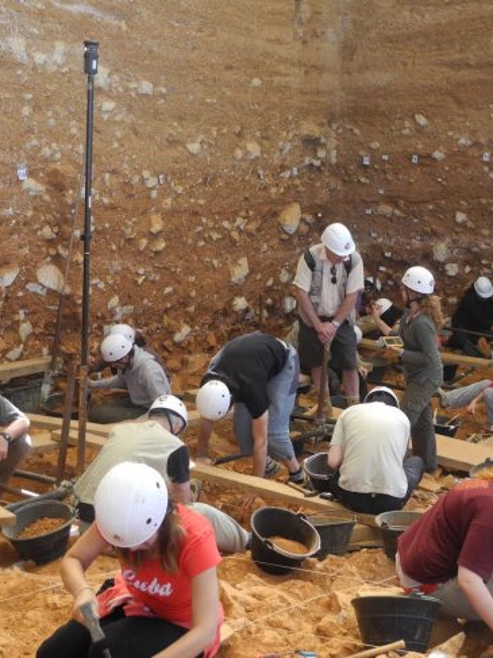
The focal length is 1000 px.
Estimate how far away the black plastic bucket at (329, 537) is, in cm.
639.8
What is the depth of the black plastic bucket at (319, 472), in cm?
745.3
